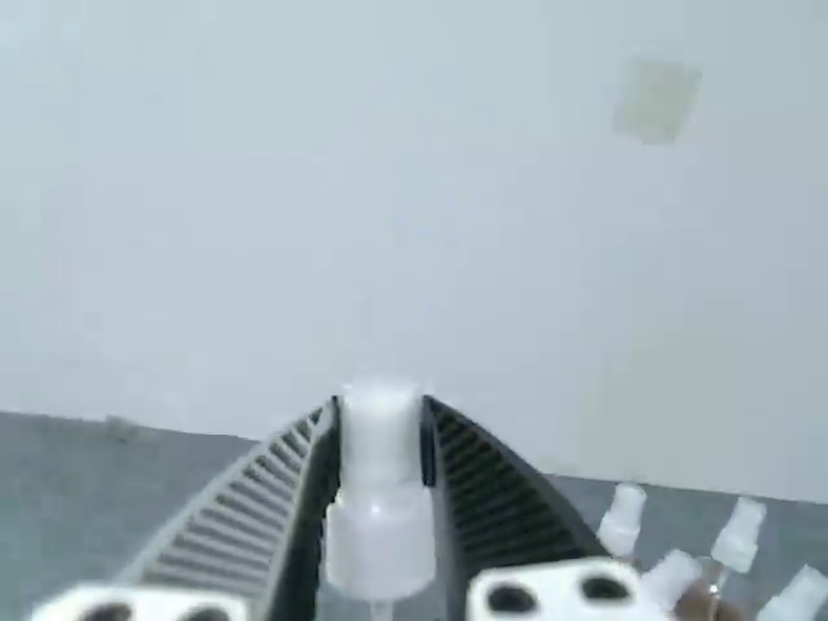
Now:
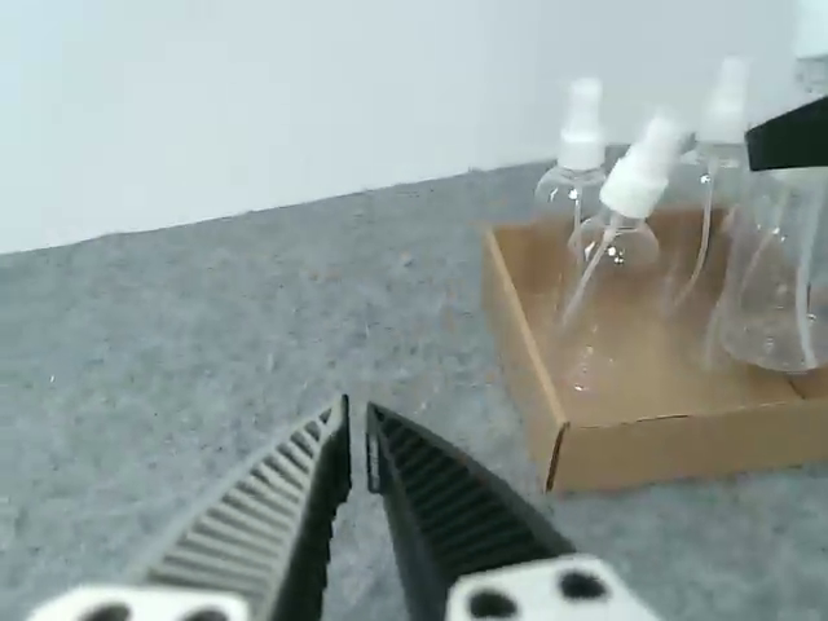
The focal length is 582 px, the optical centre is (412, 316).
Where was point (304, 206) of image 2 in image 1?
hidden
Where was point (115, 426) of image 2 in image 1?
out of view
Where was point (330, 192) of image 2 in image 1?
hidden
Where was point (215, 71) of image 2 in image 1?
[358, 344]
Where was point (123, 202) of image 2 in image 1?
[251, 413]
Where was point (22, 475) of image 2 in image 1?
out of view
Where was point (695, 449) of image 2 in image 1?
out of view
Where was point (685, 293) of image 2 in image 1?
out of view
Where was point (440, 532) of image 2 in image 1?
on the gripper
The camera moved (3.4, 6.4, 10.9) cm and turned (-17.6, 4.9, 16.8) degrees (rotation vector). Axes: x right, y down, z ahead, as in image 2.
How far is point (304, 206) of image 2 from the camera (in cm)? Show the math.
Same point in image 1: hidden, so can't triangulate
Depth by eye ≈ 52.8 cm
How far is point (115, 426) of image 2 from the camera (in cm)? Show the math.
Same point in image 1: out of view, so can't triangulate
Depth by eye ≈ 33.8 cm
